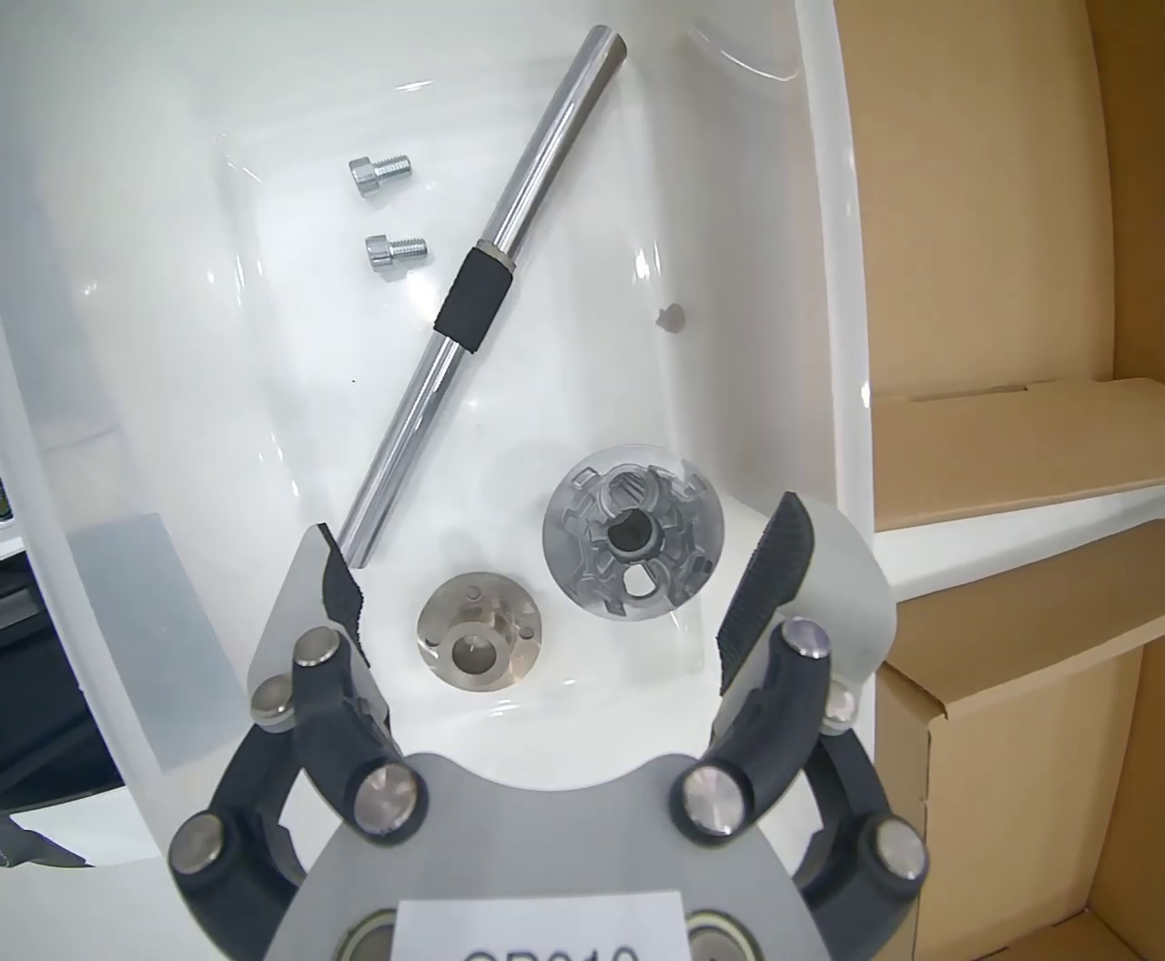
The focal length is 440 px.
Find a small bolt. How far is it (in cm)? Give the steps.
Location: (369, 175)
Endpoints: (354, 181), (406, 155)
Apparent size = √((406 − 354)² + (181 − 155)²) = 58 px
Actual size ≈ 2.4 cm
Depth = focal length × actual size ÷ apparent size = 440 × 2.4 ÷ 58 = 18.2 cm
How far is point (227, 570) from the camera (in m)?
0.207
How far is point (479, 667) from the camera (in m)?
0.188
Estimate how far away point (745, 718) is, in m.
0.068
